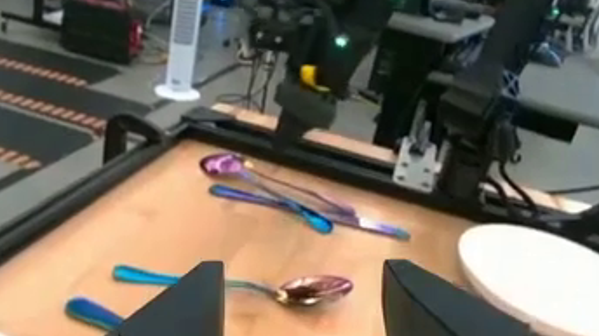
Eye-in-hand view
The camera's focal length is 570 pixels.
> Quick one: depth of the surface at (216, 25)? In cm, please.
521.0 cm
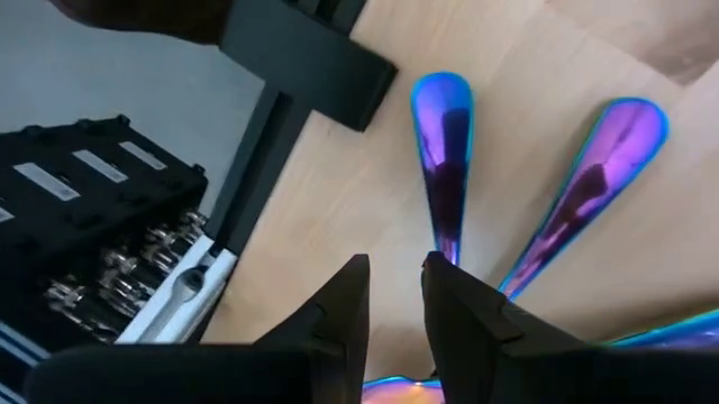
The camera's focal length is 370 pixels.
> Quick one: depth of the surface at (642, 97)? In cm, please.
10.3 cm
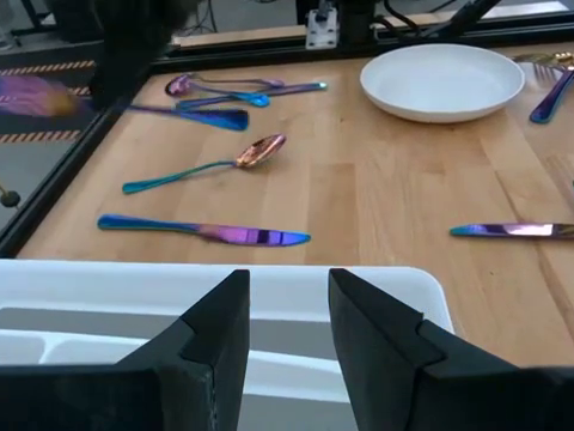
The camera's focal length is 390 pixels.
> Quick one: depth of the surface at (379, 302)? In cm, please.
8.3 cm
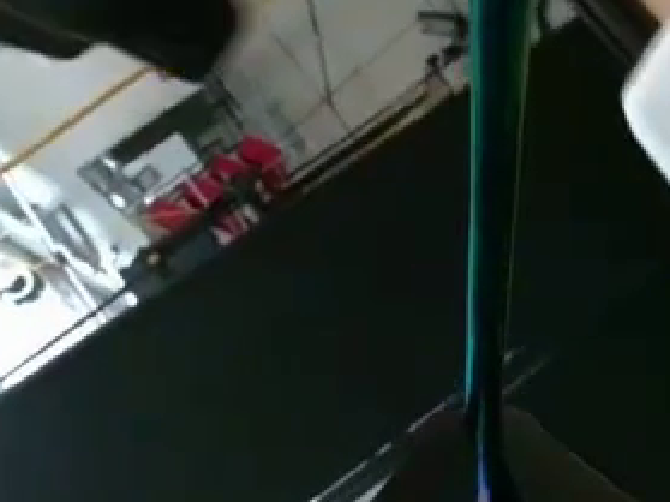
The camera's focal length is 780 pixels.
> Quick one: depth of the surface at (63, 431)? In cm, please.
159.0 cm
